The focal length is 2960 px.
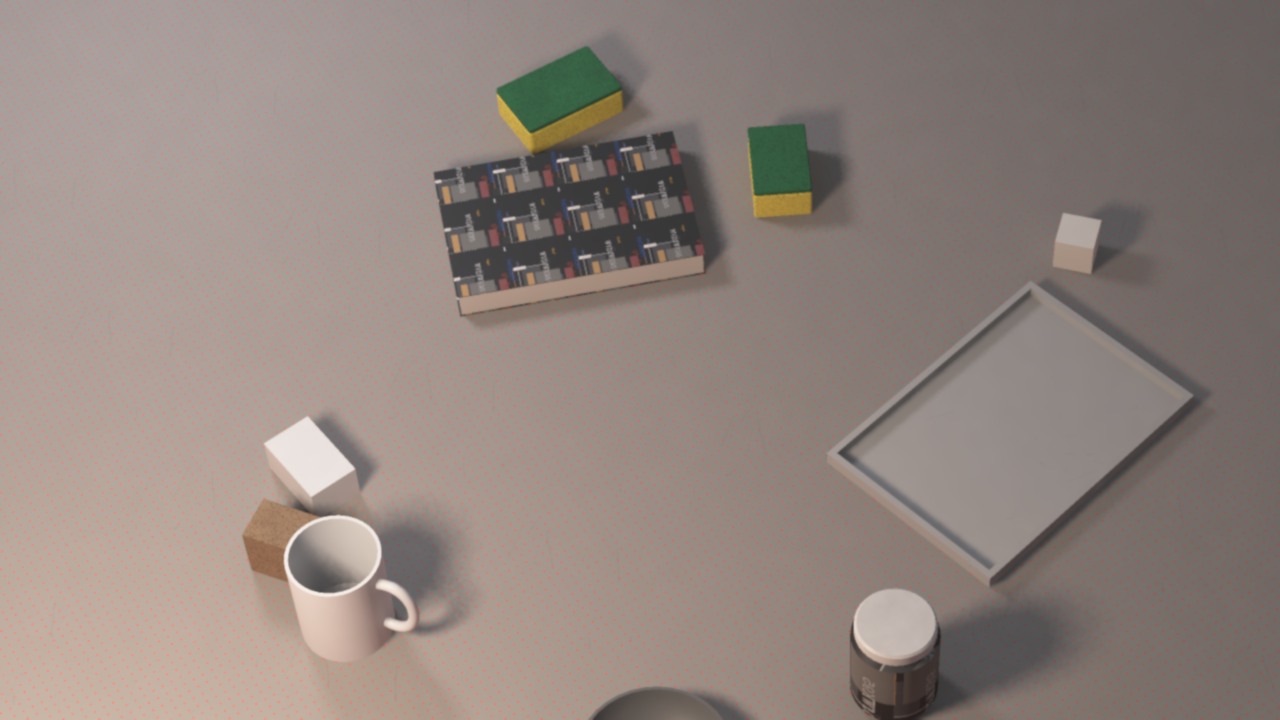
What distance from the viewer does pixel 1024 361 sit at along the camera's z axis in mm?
2872

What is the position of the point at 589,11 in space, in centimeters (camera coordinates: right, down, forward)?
(-5.5, -37.6, 319.8)

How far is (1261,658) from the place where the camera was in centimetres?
265.7

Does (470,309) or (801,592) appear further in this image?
(470,309)

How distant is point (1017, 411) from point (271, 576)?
725 millimetres

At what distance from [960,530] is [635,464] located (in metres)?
0.316

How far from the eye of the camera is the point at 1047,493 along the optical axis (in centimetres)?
277.5

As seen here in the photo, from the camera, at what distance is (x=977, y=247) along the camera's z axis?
296.7cm

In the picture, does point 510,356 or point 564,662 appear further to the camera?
point 510,356

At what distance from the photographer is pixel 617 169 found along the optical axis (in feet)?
9.893

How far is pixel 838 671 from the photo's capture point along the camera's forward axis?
2671 millimetres

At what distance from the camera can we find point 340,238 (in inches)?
118.78

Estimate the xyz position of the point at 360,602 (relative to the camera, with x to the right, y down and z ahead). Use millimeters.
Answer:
(-249, 216, 2639)

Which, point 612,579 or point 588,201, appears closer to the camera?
point 612,579

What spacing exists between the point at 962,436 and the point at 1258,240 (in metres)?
0.388

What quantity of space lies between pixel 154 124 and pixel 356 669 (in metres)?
0.729

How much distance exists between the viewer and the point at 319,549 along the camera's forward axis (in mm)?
2699
